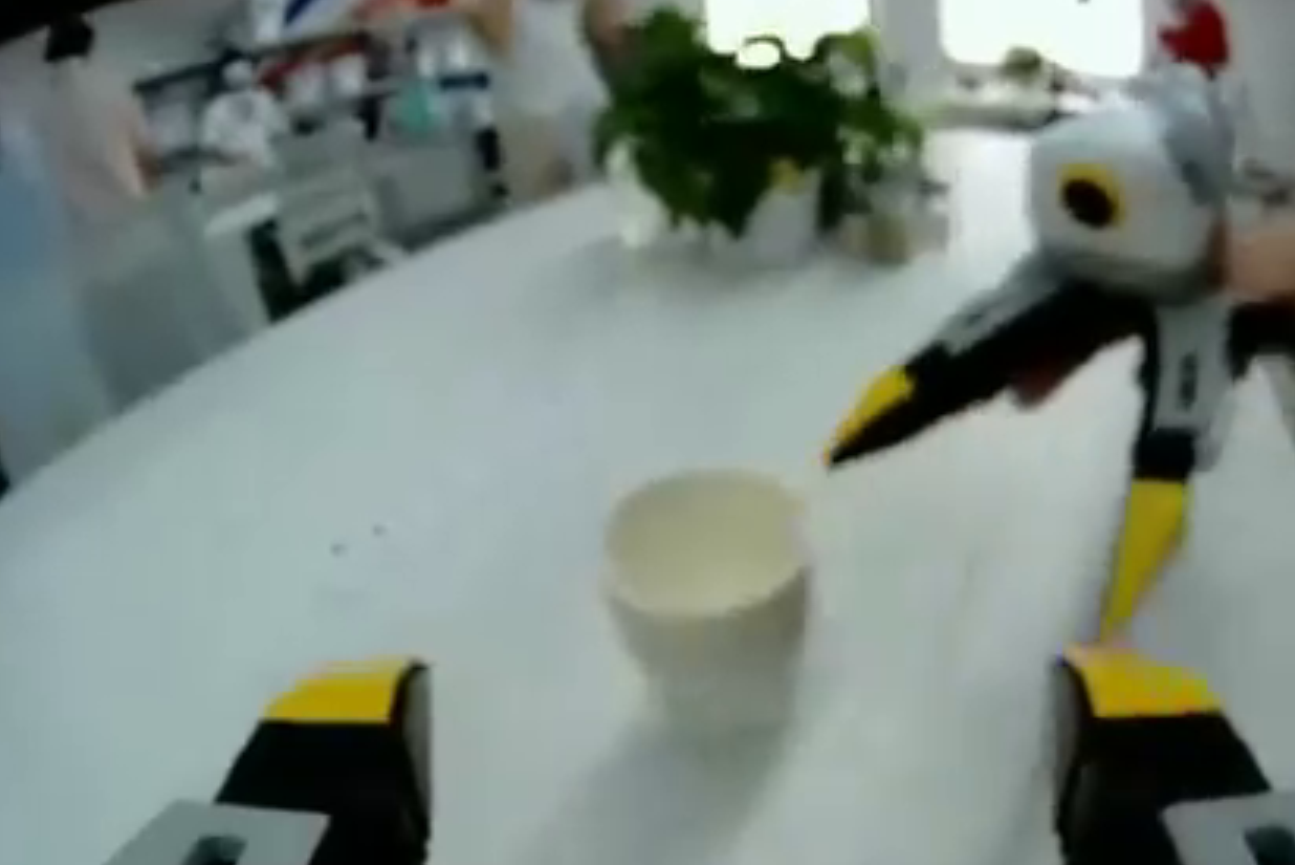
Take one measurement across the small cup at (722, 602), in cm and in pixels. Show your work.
Physical size ~ 6.2 cm
Edges: (611, 602), (806, 602)
Size in the image = 806 - 611 = 195 px
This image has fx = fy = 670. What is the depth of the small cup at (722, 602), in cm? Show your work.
Distance = focal length * physical size / size in the image = 670 * 6.2 / 195 = 21.3 cm
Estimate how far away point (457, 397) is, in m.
0.566
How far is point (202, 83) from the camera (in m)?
3.312
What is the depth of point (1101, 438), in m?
0.424
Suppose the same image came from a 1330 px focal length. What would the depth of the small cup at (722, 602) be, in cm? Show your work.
Distance = focal length * physical size / size in the image = 1330 * 6.2 / 195 = 42.3 cm
